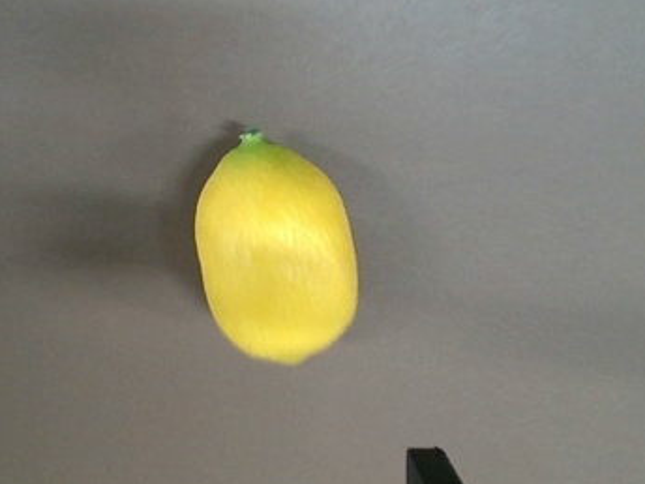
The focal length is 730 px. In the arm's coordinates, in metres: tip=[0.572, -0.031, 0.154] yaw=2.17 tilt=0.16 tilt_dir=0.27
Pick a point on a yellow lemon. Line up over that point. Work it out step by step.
Yellow lemon: pixel (272, 227)
Going straight down, the gripper lands at: (225, 278)
Error right in the image ~ 0.017 m
Error up in the image ~ 0.020 m
Image right, in the arm's axes = (cos(yaw), sin(yaw)) = (cos(2.17), sin(2.17)) = (-0.564, 0.826)
Image up, in the arm's axes = (-sin(yaw), cos(yaw)) = (-0.826, -0.564)
Move = error right * image right + error up * image up = 0.017 * (-0.564, 0.826) + 0.020 * (-0.826, -0.564) = (-0.026, 0.003) m
New position = tip + move = (0.572, -0.031) + (-0.026, 0.003) = (0.546, -0.028) m
Length of the move = sqrt((-0.026)**2 + 0.003**2) = 0.026 m
Already lined up (within 0.02 m)? 0.026 >= 0.02, so no
